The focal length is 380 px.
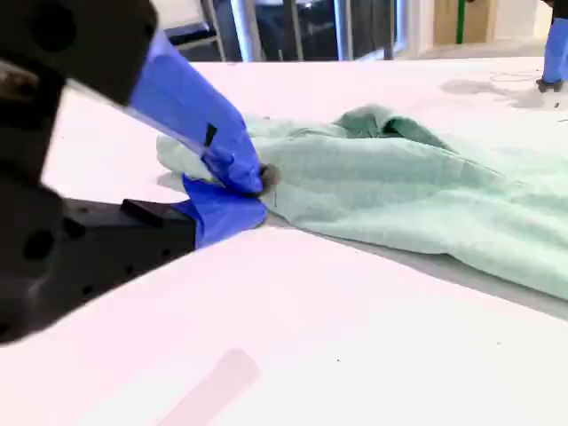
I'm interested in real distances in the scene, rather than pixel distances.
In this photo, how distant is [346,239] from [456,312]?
7.1 centimetres

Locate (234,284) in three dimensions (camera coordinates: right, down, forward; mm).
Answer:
(-34, 43, 187)

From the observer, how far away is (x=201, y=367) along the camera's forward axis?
0.146m

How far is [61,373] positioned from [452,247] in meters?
0.170

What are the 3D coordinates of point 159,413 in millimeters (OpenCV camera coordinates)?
(-49, 77, 132)

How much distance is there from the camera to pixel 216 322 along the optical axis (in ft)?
0.543

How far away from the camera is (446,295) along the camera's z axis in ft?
0.551

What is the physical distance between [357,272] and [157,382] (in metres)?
0.097

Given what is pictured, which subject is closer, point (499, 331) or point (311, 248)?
point (499, 331)

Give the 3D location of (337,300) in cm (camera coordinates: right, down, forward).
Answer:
(1.5, 4.7, 17.1)

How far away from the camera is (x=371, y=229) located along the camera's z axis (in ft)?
0.653

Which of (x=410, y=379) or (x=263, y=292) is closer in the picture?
(x=410, y=379)

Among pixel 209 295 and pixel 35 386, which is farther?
pixel 209 295

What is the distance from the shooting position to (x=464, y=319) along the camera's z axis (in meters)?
0.155

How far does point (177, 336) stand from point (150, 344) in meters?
0.010

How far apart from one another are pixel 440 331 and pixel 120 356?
4.97 inches

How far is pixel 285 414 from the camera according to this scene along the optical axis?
0.417ft

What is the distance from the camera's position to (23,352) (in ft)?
0.529

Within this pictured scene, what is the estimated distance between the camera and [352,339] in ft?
0.496

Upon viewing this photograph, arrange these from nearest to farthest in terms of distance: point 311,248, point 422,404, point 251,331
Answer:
point 422,404
point 251,331
point 311,248

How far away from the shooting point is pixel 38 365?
154 millimetres

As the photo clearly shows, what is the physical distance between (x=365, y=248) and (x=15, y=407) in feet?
0.516

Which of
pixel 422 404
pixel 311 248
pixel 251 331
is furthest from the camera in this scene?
pixel 311 248
